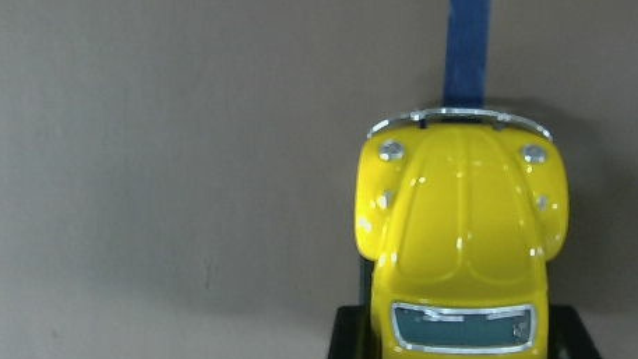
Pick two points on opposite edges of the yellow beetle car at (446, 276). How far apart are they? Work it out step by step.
Physical size ≈ 3.4 cm
Opposite edges: (372, 276), (546, 276)
Size in the image = 546 − 372 = 174 px
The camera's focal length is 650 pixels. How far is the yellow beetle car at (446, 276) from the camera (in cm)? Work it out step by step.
Depth = focal length × physical size ÷ size in the image = 650 × 3.4 ÷ 174 = 12.7 cm
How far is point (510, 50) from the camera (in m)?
0.160
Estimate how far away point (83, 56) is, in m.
0.160
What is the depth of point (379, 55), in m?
0.160
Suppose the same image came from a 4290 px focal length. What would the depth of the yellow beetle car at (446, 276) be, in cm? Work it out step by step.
Depth = focal length × physical size ÷ size in the image = 4290 × 3.4 ÷ 174 = 83.8 cm
